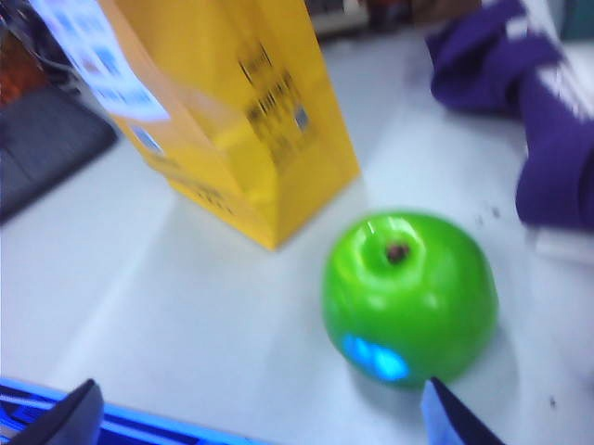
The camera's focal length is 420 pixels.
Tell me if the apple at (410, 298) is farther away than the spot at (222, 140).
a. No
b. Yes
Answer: a.
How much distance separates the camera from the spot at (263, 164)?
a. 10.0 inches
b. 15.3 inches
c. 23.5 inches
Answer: a.
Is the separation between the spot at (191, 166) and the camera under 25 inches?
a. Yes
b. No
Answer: a.
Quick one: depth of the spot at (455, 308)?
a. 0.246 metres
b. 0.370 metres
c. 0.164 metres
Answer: c.
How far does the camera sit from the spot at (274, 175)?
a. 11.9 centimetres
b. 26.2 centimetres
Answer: b.
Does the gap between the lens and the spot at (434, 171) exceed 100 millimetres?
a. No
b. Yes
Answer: b.
